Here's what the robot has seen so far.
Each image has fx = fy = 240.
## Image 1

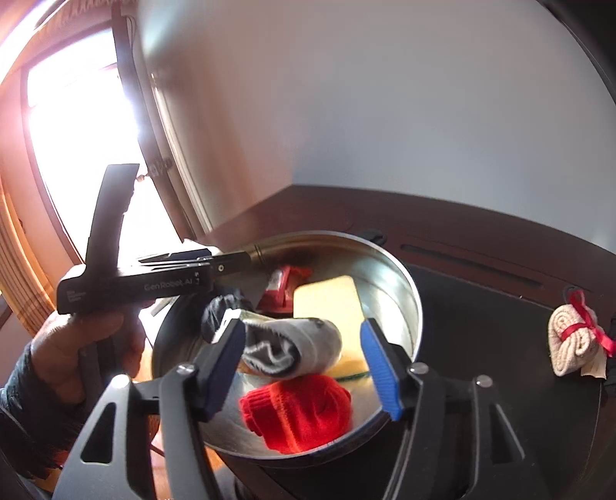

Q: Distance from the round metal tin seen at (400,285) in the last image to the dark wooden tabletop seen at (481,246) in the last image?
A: 21.3 cm
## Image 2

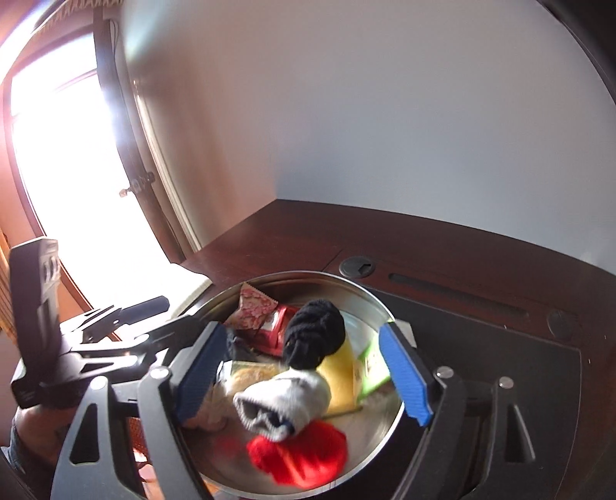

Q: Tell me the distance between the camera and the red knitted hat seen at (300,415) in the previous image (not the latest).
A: 12.9 cm
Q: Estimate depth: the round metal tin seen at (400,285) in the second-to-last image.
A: 21.0 cm
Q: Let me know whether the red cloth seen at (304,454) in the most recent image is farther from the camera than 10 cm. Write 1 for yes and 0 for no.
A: 1
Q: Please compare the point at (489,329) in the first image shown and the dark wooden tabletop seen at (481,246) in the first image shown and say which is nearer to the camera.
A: The point at (489,329) in the first image shown
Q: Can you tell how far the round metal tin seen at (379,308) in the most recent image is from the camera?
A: 23.3 cm
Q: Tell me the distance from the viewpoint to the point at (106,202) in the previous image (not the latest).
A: 11.2 cm
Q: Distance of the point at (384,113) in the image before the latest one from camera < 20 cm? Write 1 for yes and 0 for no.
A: 0
